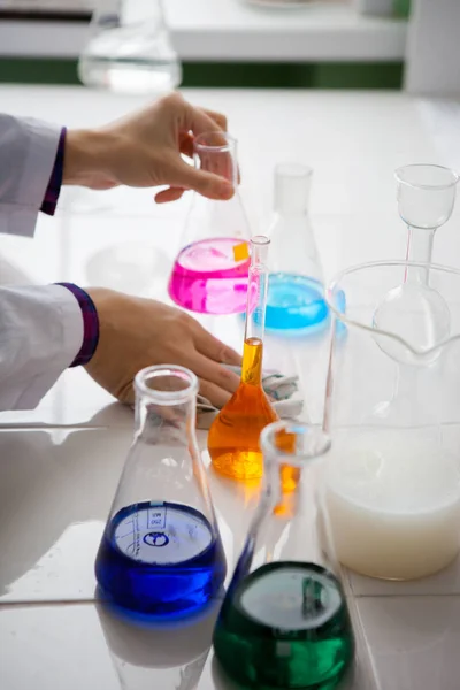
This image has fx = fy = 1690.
### which is deeper the orange liquid in flask located at column 245, row 424 or the green liquid in flask located at column 285, row 629
Tell me briefly.
The orange liquid in flask is further.

### Is the spot at column 300, row 412 farther from the camera than the conical flask located at column 162, row 507, or is it the other way around? Tell me briefly.
The more distant is the spot at column 300, row 412.

### Checking: how far is the orange liquid in flask located at column 245, row 424 from the conical flask located at column 162, row 507? Tell me briefly.
My estimate is 11.6 centimeters.

### Which is farther out, the spot at column 92, row 223 or the spot at column 338, row 476? Tell me briefly.
I think the spot at column 92, row 223.

### I need the actual distance from the spot at column 300, row 412 to the green liquid in flask located at column 285, row 629, not the on-screen one. Tell me briefly.
Somewhere around 29.5 centimeters.

